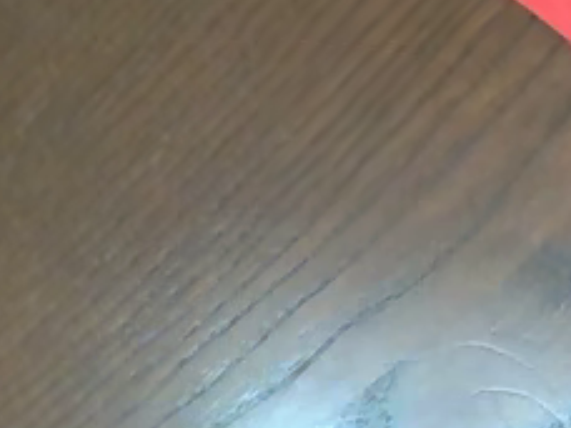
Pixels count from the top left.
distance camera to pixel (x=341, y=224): 232 millimeters
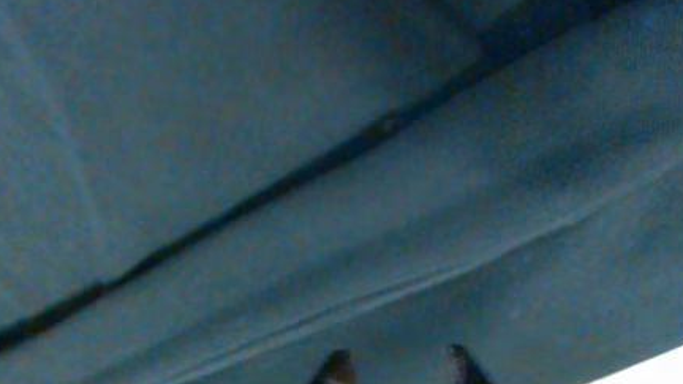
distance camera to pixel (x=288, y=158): 173 millimeters
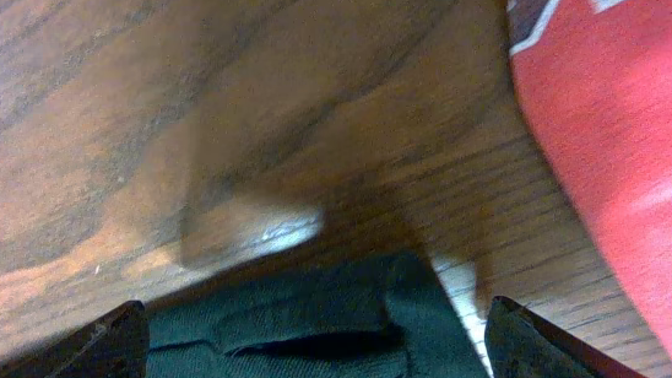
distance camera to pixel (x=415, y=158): 95 millimeters
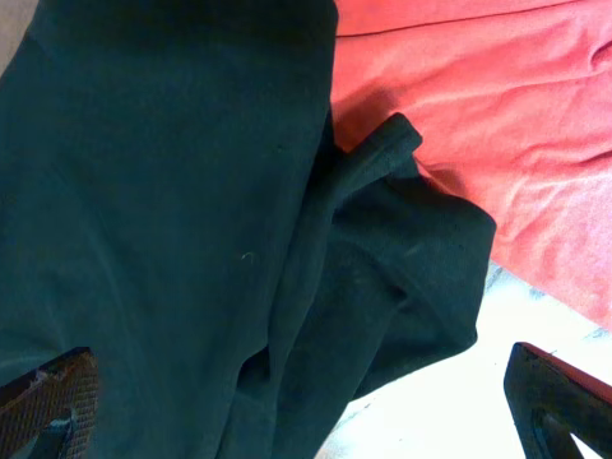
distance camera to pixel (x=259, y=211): 226 millimeters
